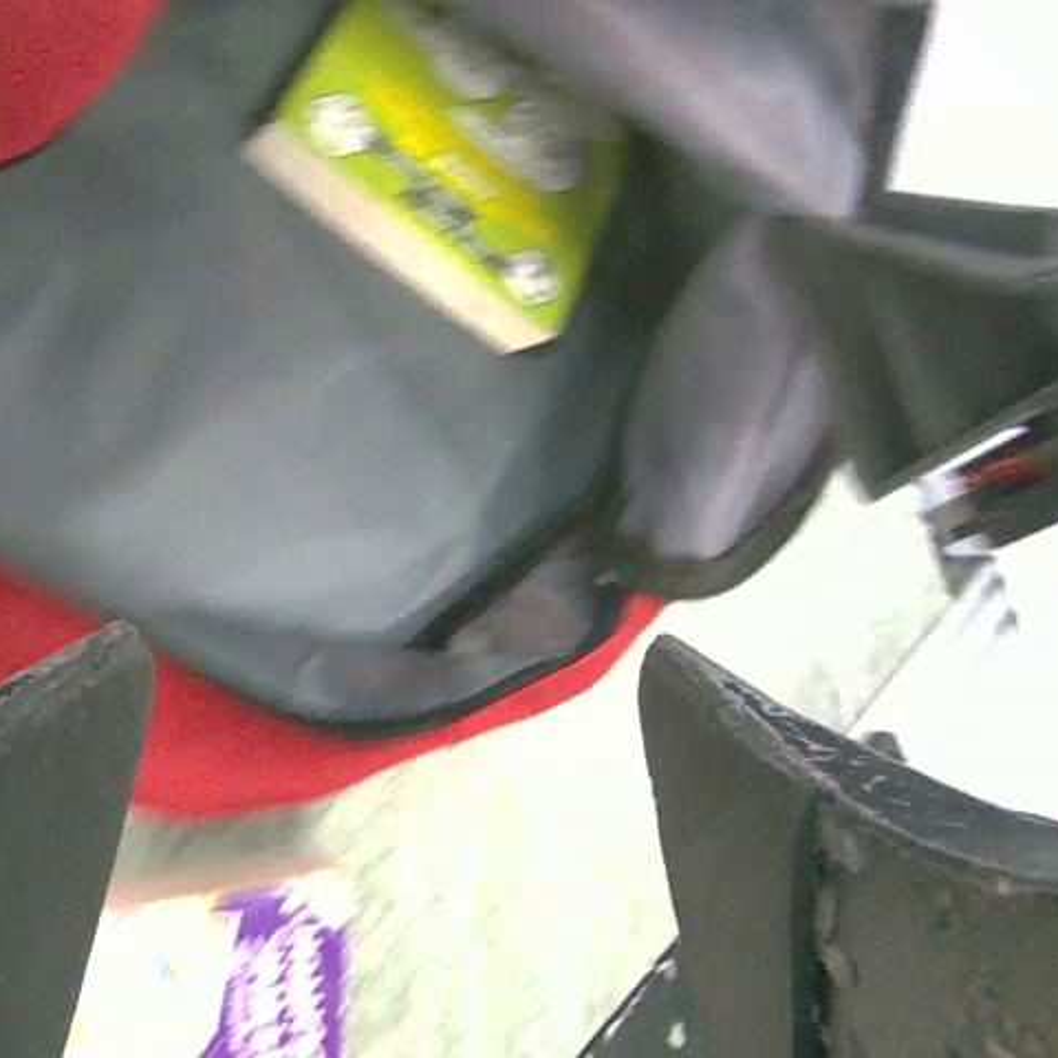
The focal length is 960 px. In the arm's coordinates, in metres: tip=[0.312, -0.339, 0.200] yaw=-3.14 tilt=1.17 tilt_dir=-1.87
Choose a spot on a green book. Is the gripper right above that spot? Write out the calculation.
Green book: pixel (444, 166)
Going straight down, the gripper lands at: (67, 677)
Offset right in the picture ≈ 0.119 m
Offset up in the picture ≈ 0.204 m
Picture right, in the arm's axes = (cos(yaw), sin(yaw)) = (cos(-3.14), sin(-3.14)) = (-1.000, -0.002)
Picture up, in the arm's axes = (-sin(yaw), cos(yaw)) = (0.002, -1.000)
Move = offset right · picture right + offset up · picture up = 0.119 · (-1.000, -0.002) + 0.204 · (0.002, -1.000) = (-0.119, -0.204) m
Goal = tip + move = (0.312, -0.339) + (-0.119, -0.204) = (0.193, -0.543) m
Length of the move = √((-0.119)² + (-0.204)²) = 0.236 m
Lined up (within 0.02 m)? 0.236 ≥ 0.02, so no
